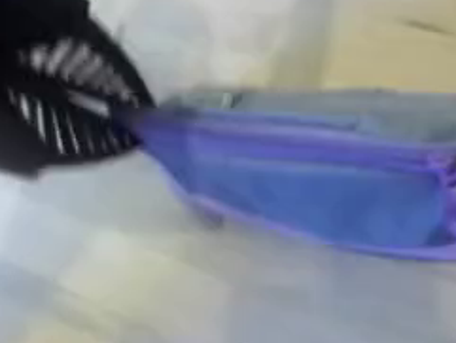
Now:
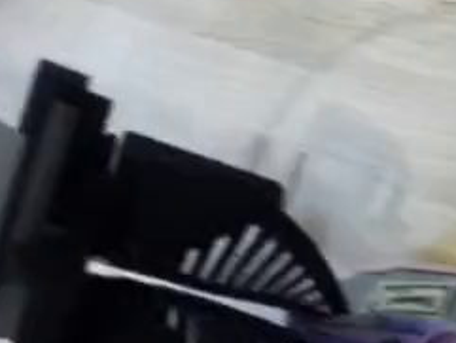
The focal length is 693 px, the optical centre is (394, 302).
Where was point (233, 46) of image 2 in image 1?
out of view
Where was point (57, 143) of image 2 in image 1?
out of view
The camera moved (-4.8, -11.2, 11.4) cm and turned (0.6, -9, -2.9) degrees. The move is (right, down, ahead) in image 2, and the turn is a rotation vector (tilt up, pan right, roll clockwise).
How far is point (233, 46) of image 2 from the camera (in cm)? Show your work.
Same point in image 1: out of view, so can't triangulate
Estimated depth: about 42.7 cm
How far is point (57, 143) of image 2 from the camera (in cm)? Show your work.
Same point in image 1: out of view, so can't triangulate
Estimated depth: about 19.1 cm
